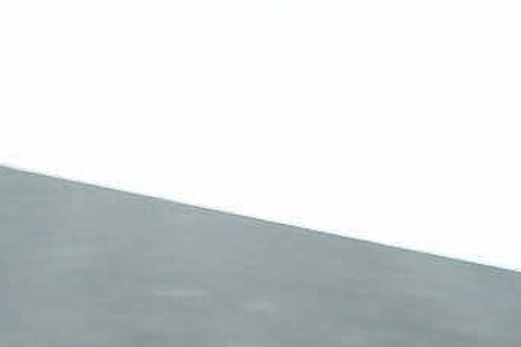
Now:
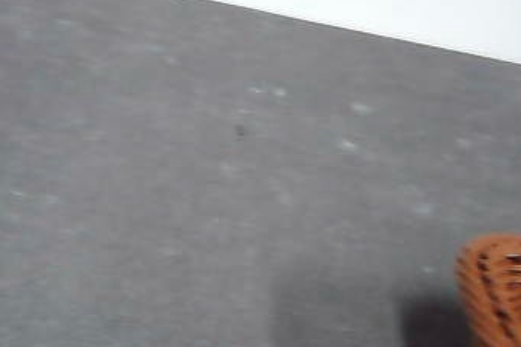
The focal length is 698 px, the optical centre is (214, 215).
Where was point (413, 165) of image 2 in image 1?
out of view
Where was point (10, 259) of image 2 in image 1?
out of view
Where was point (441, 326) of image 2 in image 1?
out of view
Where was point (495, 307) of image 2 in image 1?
out of view
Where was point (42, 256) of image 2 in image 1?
out of view
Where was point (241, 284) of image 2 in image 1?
out of view
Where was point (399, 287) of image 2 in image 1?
out of view
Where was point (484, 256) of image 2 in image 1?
out of view
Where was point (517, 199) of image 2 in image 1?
out of view
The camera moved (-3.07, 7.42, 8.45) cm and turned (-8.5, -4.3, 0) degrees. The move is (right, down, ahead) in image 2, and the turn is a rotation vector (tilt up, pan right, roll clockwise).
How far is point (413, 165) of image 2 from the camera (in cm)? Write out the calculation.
In image 1: out of view, so can't triangulate
Estimated depth ≈ 49.8 cm
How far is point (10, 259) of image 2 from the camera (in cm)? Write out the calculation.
In image 1: out of view, so can't triangulate
Estimated depth ≈ 32.9 cm
